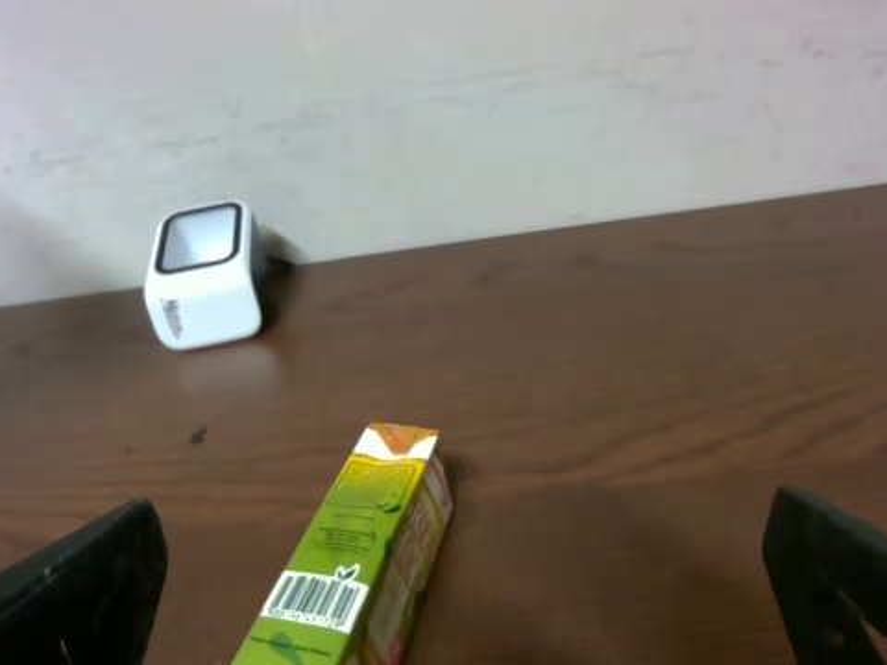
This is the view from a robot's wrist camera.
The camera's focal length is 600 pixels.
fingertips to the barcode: Left 2.0 in, down 4.3 in, forward 3.4 in
